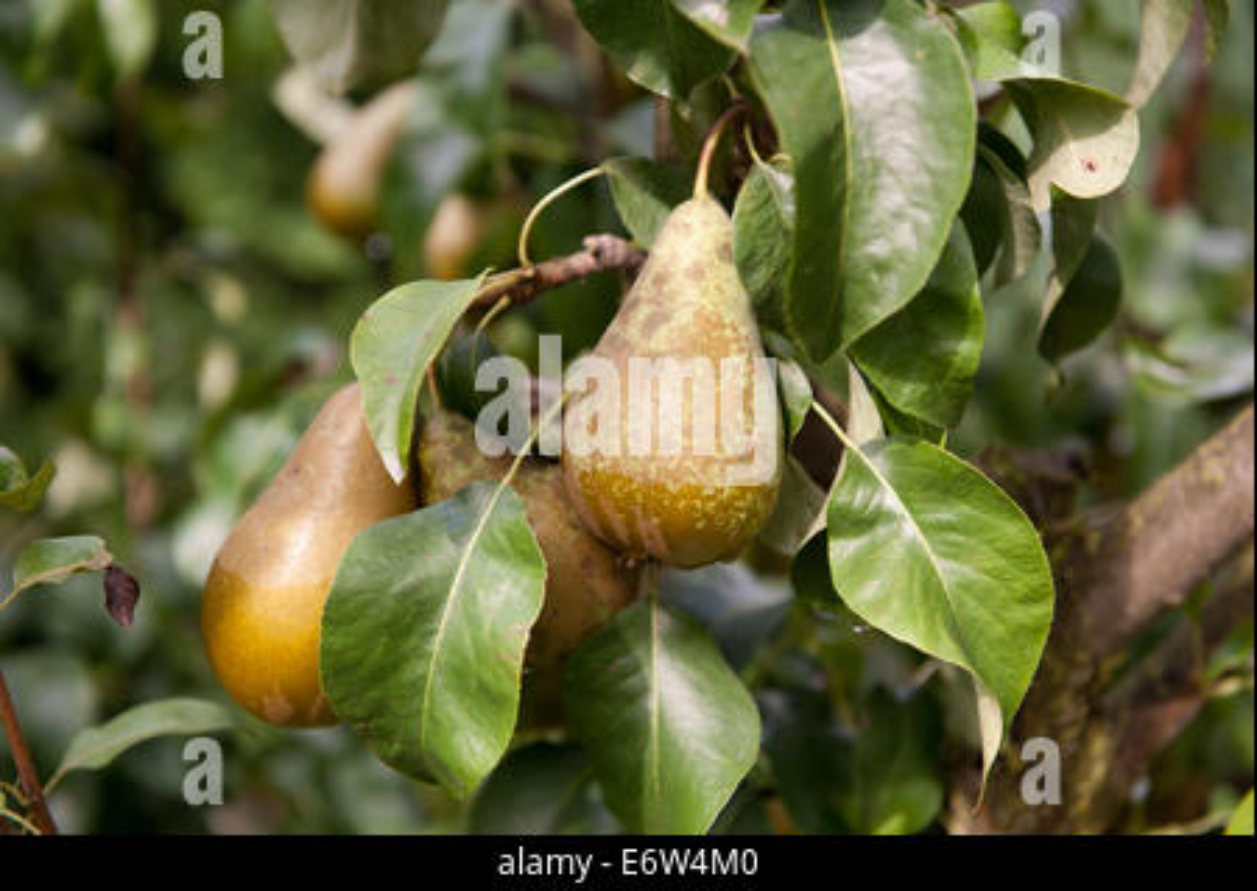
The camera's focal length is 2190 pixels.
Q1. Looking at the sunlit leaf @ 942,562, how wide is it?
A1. Around 5 cm

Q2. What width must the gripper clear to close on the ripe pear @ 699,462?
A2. Around 6 cm

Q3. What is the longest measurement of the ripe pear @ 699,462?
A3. Around 10 cm

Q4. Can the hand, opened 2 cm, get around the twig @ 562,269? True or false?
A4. True

